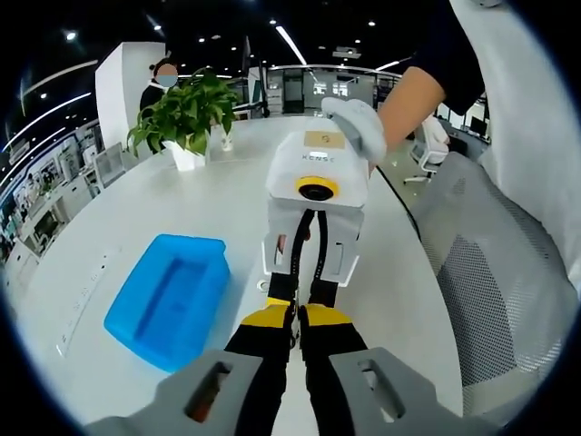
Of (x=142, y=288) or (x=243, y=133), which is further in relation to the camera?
(x=243, y=133)

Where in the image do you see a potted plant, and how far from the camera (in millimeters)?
(186, 113), 388 millimeters

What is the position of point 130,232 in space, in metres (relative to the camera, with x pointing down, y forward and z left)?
(0.030, 0.320, 0.378)

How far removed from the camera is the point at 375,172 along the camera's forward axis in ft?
1.656

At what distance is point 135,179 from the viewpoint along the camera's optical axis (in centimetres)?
60.1

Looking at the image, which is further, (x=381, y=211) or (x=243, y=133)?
(x=243, y=133)

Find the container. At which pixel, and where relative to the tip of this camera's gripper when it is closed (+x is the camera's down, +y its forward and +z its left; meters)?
(167, 300), offset (0.051, 0.085, 0.175)

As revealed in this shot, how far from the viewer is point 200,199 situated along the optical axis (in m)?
0.414

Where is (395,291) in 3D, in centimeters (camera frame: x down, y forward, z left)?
(9.3, 21.0, -12.9)

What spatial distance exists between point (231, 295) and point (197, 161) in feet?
1.743

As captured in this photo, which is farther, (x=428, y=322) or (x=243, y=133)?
(x=243, y=133)

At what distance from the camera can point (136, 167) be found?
763 millimetres

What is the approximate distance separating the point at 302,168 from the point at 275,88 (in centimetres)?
610.3

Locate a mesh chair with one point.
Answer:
(508, 291)

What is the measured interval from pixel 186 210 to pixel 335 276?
0.365 metres

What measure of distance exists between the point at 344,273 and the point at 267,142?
2.545 feet

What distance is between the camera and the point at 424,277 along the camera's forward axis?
0.219 meters

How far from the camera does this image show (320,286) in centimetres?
14.8

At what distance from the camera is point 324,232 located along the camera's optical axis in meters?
0.162

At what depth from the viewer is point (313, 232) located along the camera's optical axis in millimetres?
311
